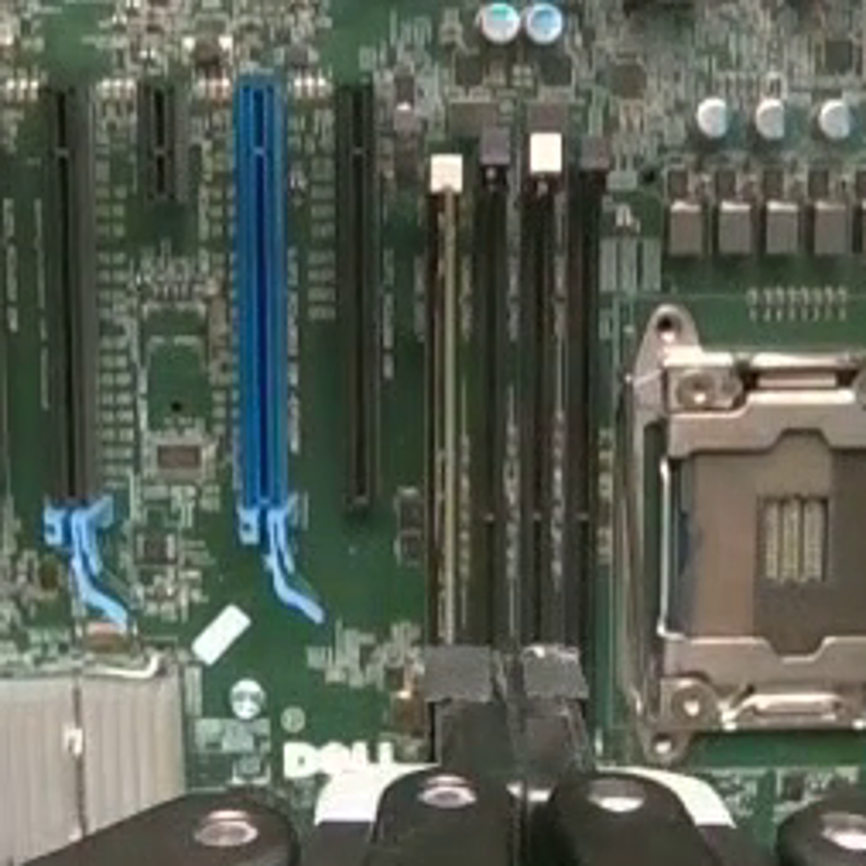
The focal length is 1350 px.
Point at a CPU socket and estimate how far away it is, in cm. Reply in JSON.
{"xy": [785, 484], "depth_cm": 29.5}
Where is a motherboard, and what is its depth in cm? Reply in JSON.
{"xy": [672, 289], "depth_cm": 29.5}
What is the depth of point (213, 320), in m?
0.29
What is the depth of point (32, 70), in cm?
28.8
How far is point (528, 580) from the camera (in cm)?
29.7
